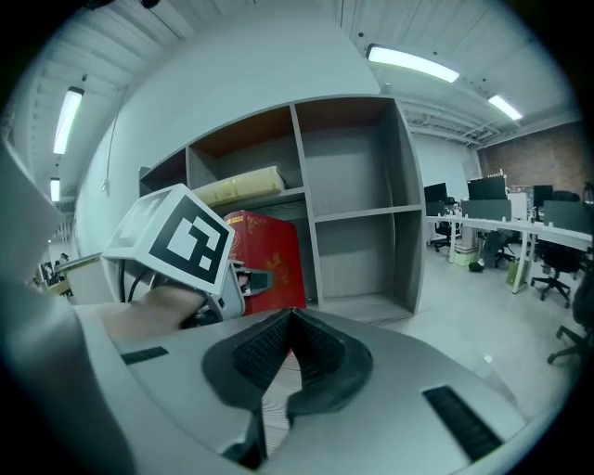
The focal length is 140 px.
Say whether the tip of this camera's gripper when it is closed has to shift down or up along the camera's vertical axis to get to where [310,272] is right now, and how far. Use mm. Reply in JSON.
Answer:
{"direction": "down", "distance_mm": 55}

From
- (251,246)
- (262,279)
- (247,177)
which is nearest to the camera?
(262,279)

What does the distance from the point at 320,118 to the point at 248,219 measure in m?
0.336

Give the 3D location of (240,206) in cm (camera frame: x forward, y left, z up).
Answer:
(30.8, 12.8, 7.4)

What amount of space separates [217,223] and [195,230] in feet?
0.078

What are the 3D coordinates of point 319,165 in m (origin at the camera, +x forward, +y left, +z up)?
(0.383, -0.069, 0.214)

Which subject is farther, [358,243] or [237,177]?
[358,243]

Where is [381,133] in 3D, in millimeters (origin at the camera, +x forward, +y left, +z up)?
(315, -251, 308)

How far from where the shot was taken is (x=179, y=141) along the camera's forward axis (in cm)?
43.1

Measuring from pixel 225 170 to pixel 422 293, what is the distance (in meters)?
0.695

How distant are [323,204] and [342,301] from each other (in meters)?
0.306

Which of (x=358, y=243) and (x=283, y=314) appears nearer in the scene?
(x=283, y=314)

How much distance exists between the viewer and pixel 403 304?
12.71 inches

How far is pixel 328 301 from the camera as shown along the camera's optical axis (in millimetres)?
425

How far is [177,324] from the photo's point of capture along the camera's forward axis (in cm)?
9.0

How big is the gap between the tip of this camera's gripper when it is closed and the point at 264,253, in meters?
0.118

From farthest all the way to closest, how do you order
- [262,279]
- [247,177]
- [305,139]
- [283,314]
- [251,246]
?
1. [305,139]
2. [247,177]
3. [251,246]
4. [262,279]
5. [283,314]

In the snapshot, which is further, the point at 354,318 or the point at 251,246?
the point at 354,318

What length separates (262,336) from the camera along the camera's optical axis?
6.9 cm

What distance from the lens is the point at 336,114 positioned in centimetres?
28.6

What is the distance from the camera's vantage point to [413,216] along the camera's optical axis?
0.271 m

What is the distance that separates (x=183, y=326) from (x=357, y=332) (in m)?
0.147

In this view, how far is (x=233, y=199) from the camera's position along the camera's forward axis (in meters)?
0.271

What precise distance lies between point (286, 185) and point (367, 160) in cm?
25.3

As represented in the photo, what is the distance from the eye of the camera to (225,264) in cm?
11.2

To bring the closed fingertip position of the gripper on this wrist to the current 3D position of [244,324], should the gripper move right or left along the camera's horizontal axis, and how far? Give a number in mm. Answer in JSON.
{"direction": "left", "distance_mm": 26}

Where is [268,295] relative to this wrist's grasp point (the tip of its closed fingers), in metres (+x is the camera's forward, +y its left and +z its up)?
(0.098, 0.035, -0.035)
